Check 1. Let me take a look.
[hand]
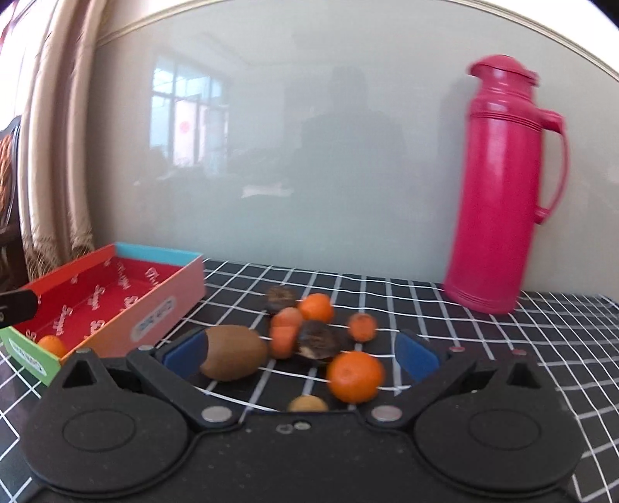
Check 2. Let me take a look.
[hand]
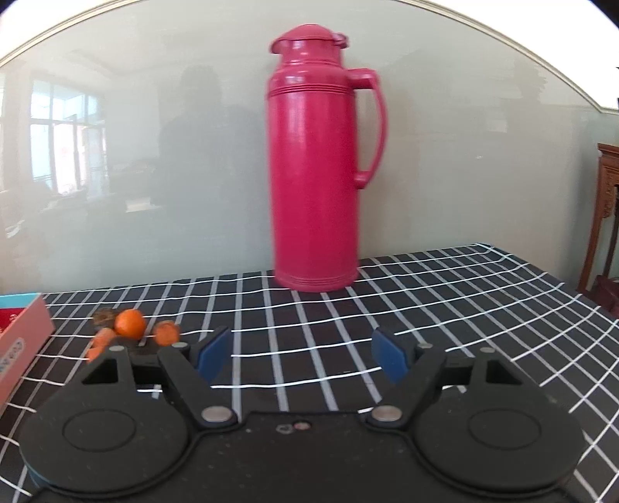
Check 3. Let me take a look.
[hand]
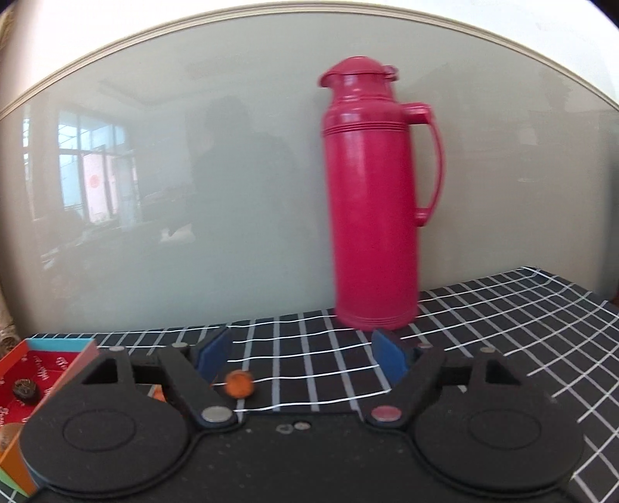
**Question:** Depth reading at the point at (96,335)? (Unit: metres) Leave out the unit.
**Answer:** 0.43

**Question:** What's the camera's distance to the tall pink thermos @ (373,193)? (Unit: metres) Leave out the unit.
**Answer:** 0.35

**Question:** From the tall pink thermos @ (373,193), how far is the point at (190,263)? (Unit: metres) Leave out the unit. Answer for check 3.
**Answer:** 0.32

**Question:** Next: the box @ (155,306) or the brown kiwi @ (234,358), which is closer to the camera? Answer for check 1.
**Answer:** brown kiwi

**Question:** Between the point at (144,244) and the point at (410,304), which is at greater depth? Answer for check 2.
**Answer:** point at (144,244)

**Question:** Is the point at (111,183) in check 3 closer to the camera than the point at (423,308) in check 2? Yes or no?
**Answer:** No.

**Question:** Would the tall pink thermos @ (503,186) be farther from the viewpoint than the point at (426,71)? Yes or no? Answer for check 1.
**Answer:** No.

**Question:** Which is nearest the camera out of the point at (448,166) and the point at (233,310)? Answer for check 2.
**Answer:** point at (233,310)

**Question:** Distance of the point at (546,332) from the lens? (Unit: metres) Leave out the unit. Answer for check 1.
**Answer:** 0.29

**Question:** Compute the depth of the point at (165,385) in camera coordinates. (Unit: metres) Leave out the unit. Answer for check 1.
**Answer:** 0.06

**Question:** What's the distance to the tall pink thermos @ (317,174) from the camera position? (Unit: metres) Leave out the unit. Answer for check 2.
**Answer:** 0.36

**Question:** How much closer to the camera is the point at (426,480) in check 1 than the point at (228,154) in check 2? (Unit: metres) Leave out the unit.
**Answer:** 0.40

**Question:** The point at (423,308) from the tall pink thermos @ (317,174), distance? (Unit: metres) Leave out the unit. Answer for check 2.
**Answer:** 0.22

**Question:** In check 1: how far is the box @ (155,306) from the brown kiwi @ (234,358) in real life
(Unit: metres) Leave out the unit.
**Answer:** 0.10

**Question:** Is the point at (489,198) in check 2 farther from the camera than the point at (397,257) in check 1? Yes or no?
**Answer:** Yes.

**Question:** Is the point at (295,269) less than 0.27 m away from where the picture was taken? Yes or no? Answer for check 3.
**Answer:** No.

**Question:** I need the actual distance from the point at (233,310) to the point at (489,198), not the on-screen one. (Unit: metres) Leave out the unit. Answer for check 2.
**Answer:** 0.60

